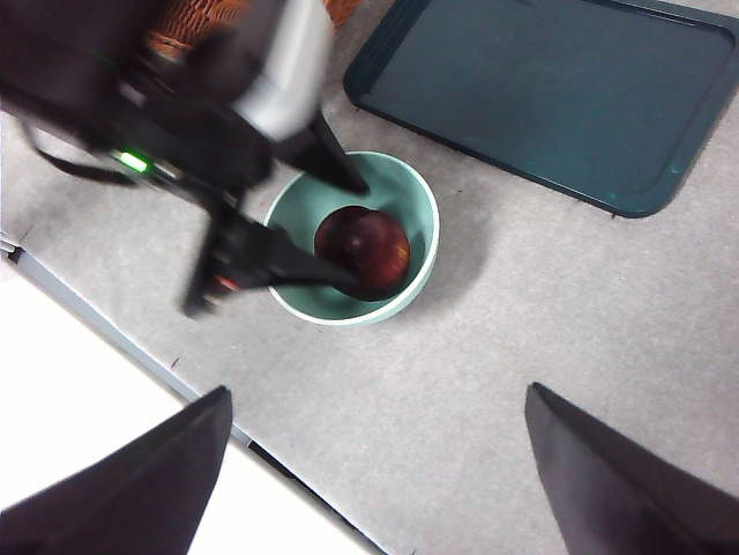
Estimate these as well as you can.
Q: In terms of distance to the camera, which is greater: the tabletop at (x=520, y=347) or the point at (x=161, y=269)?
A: The point at (x=161, y=269) sits farther back.
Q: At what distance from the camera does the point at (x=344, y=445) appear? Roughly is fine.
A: Looks like 340mm.
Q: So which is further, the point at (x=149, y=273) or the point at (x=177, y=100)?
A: The point at (x=149, y=273) is the more distant one.
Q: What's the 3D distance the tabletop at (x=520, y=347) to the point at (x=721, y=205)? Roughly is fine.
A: ~153mm
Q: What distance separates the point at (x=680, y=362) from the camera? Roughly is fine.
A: Its depth is about 303mm.
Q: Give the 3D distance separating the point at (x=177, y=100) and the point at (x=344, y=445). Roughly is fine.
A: I'd say 231mm.
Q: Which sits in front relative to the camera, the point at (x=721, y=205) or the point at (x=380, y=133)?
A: That would be the point at (x=721, y=205).
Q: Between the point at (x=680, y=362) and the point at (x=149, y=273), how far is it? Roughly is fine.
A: Estimated: 390mm.
